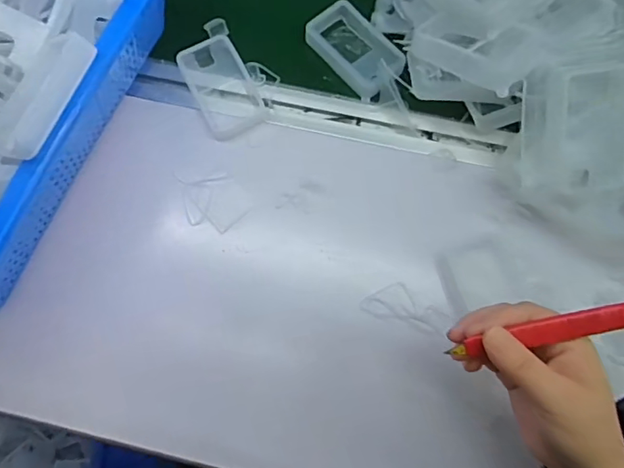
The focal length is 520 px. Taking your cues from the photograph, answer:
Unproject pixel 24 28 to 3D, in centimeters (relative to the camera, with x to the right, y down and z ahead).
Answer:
(-21.4, -15.3, 37.9)

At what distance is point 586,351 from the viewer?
0.319 m

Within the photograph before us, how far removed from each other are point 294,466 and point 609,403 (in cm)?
23.6

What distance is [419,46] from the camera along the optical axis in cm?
44.6

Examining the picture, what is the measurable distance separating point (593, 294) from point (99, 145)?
0.460m

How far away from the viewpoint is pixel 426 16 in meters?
0.461

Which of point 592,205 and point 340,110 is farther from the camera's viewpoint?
point 340,110

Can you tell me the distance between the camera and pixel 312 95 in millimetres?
507

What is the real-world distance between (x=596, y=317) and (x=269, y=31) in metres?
0.845

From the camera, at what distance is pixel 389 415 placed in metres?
0.433

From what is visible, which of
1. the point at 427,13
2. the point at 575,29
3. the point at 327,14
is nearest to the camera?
the point at 575,29

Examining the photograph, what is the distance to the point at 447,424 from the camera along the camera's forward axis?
0.430 m

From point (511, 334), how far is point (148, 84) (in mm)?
391

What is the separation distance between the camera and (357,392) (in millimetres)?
440

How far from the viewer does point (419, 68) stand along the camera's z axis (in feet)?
1.489

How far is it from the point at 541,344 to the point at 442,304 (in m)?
0.133

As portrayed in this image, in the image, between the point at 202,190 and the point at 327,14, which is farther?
the point at 327,14

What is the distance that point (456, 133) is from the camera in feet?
1.608

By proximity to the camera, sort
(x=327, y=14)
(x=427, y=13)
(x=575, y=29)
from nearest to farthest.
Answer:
(x=575, y=29) < (x=427, y=13) < (x=327, y=14)

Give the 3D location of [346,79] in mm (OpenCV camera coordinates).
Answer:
(33, -150, 505)

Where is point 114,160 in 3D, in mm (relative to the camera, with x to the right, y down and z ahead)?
(-186, -69, 485)

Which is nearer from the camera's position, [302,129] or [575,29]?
[575,29]

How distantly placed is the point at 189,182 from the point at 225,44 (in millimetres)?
142
